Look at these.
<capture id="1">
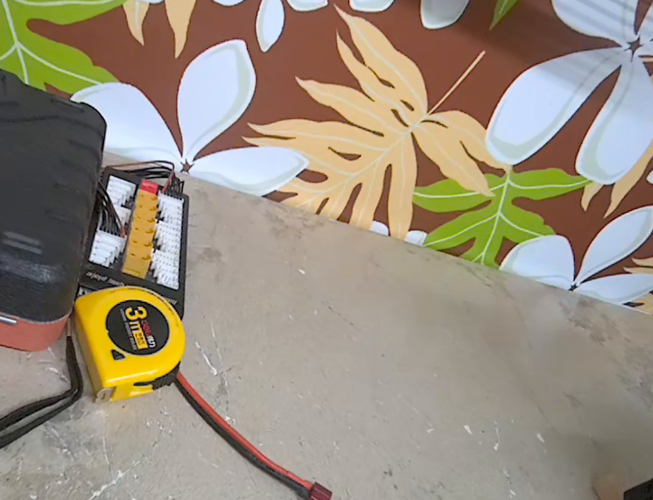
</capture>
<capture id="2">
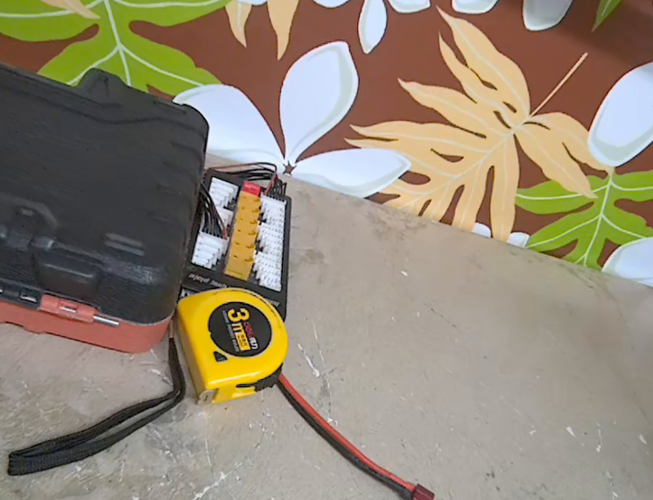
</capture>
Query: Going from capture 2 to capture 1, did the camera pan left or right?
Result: right
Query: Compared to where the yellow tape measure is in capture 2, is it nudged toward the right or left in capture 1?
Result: left
